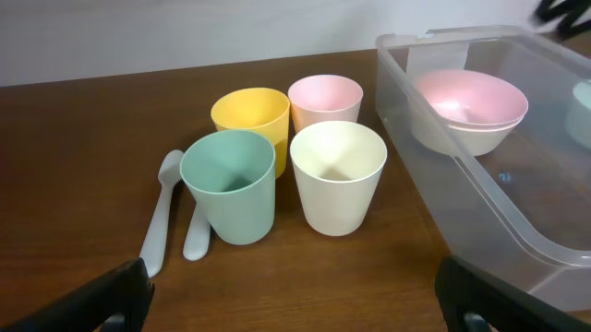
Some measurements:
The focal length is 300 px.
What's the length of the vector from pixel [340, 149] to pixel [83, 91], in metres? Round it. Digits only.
0.51

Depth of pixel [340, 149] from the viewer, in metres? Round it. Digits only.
0.28

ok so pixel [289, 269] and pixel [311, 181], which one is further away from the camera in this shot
pixel [289, 269]

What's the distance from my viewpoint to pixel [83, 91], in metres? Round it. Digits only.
0.54

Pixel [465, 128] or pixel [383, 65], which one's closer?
pixel [465, 128]

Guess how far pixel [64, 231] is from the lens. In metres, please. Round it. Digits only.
0.30

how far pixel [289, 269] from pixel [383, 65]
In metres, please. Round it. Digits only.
0.25

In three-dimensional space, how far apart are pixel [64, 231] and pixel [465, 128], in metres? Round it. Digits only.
0.42

